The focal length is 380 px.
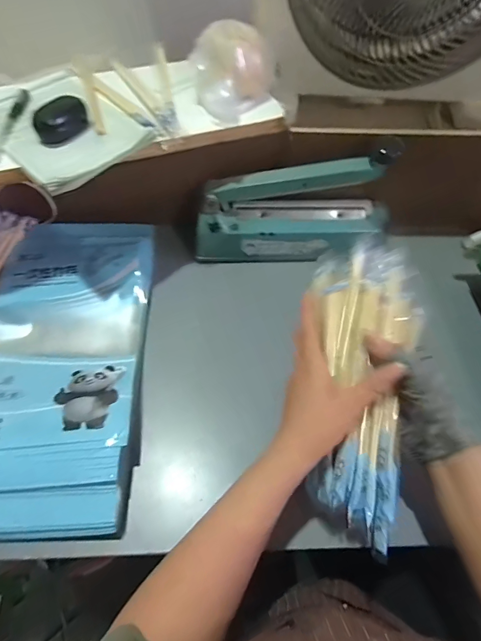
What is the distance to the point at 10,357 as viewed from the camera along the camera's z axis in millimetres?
490

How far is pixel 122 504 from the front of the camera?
40.6 cm

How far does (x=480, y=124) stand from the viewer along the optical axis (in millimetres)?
614

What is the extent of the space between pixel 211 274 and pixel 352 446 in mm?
533

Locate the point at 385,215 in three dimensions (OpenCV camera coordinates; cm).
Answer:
(22.7, -16.5, 60.2)

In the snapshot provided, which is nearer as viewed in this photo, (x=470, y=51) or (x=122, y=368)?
(x=122, y=368)

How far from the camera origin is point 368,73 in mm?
554

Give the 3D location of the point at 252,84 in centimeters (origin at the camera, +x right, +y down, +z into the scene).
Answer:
(1.6, -32.2, 52.3)

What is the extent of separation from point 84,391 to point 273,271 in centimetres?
47.3

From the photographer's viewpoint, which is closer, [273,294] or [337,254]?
[337,254]

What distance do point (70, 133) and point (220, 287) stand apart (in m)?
0.426

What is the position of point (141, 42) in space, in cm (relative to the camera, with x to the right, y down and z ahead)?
(-19.5, -54.9, 75.8)

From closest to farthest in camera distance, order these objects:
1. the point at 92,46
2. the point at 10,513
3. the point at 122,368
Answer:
1. the point at 10,513
2. the point at 122,368
3. the point at 92,46

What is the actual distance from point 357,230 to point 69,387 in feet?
1.545

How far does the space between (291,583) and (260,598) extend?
0.156 ft

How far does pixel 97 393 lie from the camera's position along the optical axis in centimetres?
45.4

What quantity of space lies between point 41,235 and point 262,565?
60.7 centimetres

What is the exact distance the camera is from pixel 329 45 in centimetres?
53.5

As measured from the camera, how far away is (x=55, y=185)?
41.6cm

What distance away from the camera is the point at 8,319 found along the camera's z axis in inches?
20.67

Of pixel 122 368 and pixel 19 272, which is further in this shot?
pixel 19 272

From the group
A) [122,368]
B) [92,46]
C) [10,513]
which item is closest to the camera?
[10,513]

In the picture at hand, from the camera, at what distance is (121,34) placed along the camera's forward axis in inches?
29.25
